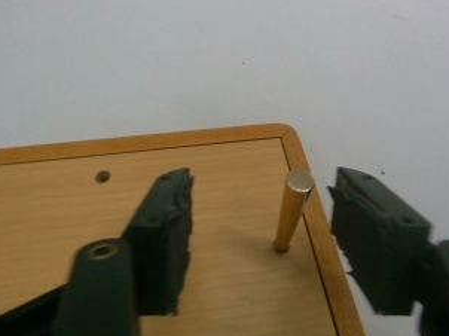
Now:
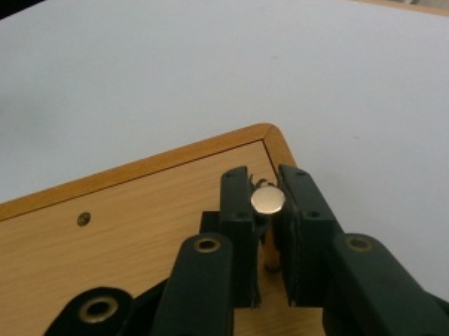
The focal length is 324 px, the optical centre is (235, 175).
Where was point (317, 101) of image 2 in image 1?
[195, 28]
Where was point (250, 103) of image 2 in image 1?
[125, 30]
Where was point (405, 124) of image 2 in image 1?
[277, 49]
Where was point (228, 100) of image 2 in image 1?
[100, 27]
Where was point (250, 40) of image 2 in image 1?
out of view
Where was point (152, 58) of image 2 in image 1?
out of view
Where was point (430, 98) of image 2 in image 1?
[303, 26]
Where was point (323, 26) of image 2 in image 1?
out of view
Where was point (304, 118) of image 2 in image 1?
[180, 44]
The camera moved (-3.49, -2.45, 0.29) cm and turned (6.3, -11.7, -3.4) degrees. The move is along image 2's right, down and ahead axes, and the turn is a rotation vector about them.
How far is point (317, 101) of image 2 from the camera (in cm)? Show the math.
In image 1: (195, 28)
Lens distortion: small
Without the rotation = (195, 28) rotated by (-6.3, 11.7, 3.4) degrees = (269, 69)
Disparity in x = 269 - 317 = -48 px
Pixels from centre = 269 - 235 = 34 px
Depth = (focal length · move right - pixels from centre · move ahead) / disparity = (324 · (-3.49) - 34 · 0.29) / (-48) = (-1130.76 - 9.86) / (-48) = -1140.62 / (-48) = 23.8 cm
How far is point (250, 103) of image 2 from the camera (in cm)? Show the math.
In image 1: (125, 30)
Lens distortion: small
Without the rotation = (125, 30) rotated by (-6.3, 11.7, 3.4) degrees = (205, 72)
Disparity in x = 205 - 250 = -45 px
Pixels from centre = 205 - 235 = -30 px
Depth = (focal length · move right - pixels from centre · move ahead) / disparity = (324 · (-3.49) - (-30) · 0.29) / (-45) = (-1130.76 - (-8.7)) / (-45) = -1122.06 / (-45) = 24.9 cm
